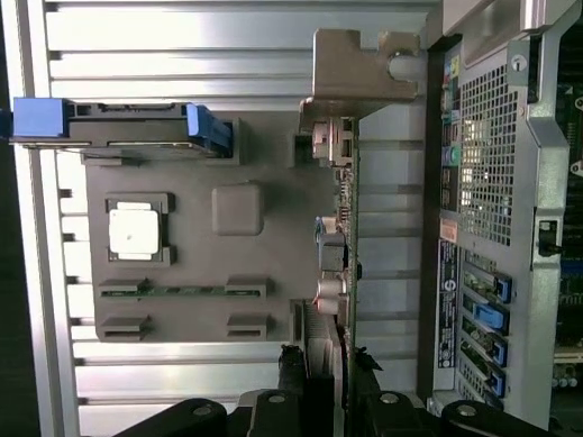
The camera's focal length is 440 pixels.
Input: Pick the nearer of pixel [395, 266] and the metal bracket located at [356, 67].
[A] pixel [395, 266]
[B] the metal bracket located at [356, 67]
Output: [B] the metal bracket located at [356, 67]
Input: Tell me how far into the scene pixel [23, 406] sits, measured from the camera.
[A] 128.3 centimetres
[B] 69.8 centimetres
Output: [A] 128.3 centimetres
Input: farther from camera: pixel [256, 269] than pixel [6, 176]?
[A] No
[B] Yes
Output: [A] No
Input: How far is pixel [300, 166] from where the picture was taken?
[A] 39.3 centimetres
[B] 8.4 centimetres
[C] 18.2 centimetres
[D] 3.9 centimetres
Output: [A] 39.3 centimetres
